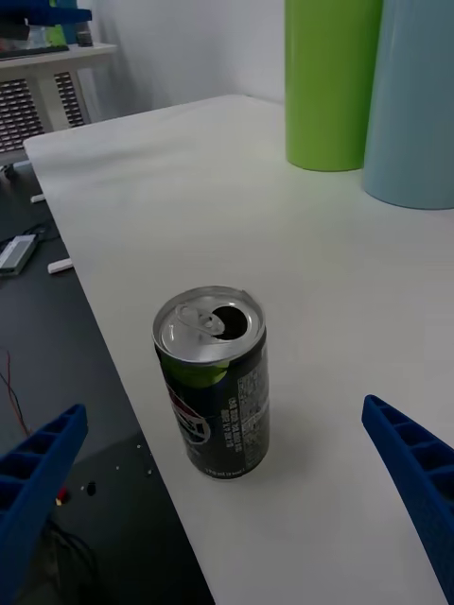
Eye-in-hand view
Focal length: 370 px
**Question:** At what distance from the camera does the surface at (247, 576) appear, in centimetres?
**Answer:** 17.6 centimetres.

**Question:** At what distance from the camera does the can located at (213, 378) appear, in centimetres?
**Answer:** 15.8 centimetres.

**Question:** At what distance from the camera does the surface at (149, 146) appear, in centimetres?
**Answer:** 75.7 centimetres.

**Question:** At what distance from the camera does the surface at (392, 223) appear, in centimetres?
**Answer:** 42.7 centimetres.

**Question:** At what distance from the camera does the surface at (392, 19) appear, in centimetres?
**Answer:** 37.4 centimetres.

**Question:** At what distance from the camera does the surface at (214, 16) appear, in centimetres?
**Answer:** 103.8 centimetres.

